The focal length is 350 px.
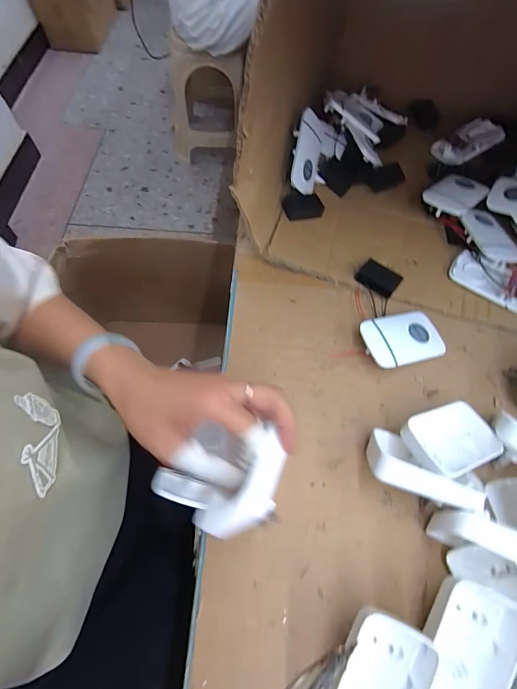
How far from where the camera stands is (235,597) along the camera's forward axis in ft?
0.95

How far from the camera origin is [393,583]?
0.987 feet

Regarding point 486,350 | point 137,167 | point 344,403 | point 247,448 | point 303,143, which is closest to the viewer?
point 247,448

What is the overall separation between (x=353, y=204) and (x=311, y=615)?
1.557 ft

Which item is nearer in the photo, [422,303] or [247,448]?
[247,448]

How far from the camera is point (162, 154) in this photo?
5.331ft

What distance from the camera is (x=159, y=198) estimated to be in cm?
150.0

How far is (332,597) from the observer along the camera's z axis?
294mm

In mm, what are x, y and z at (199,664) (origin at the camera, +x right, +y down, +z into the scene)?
(-47, 255, 276)

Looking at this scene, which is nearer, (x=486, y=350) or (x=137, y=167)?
(x=486, y=350)

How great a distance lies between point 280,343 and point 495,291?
0.27 meters

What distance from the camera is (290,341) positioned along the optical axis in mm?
397

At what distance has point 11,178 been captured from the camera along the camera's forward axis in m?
1.48

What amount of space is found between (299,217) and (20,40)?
2.53 m

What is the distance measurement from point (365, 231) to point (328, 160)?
0.12 m

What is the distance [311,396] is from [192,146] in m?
1.61

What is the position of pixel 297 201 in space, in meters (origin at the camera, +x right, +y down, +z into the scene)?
(0.052, -0.191, 0.464)

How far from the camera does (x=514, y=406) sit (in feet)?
1.24

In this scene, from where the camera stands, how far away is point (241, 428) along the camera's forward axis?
0.850ft

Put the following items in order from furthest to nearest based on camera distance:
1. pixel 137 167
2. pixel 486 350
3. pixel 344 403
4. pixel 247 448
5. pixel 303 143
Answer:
pixel 137 167 → pixel 303 143 → pixel 486 350 → pixel 344 403 → pixel 247 448

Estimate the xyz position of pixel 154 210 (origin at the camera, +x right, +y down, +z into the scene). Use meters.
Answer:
(-0.447, -0.576, 1.488)

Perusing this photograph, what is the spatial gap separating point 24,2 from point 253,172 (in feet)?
8.36

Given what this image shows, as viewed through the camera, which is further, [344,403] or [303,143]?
[303,143]
